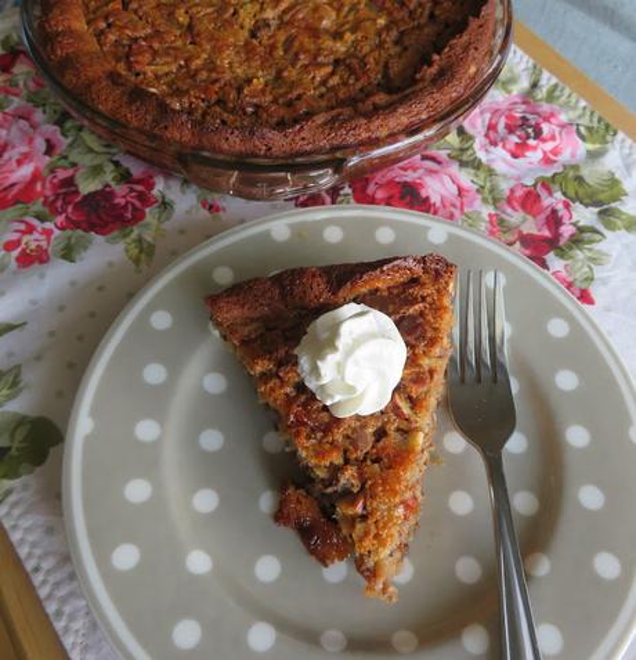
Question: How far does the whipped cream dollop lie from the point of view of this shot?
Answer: 12.9 inches

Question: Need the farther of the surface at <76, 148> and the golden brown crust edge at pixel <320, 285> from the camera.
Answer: the surface at <76, 148>

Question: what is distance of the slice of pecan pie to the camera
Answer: 13.3 inches

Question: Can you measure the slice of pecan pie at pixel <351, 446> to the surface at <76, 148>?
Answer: 7.1 inches

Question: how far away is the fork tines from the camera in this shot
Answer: 14.6 inches

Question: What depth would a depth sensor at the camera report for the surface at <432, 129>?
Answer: 15.2 inches

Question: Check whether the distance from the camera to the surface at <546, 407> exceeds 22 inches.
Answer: no

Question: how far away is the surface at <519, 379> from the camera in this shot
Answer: 14.3 inches

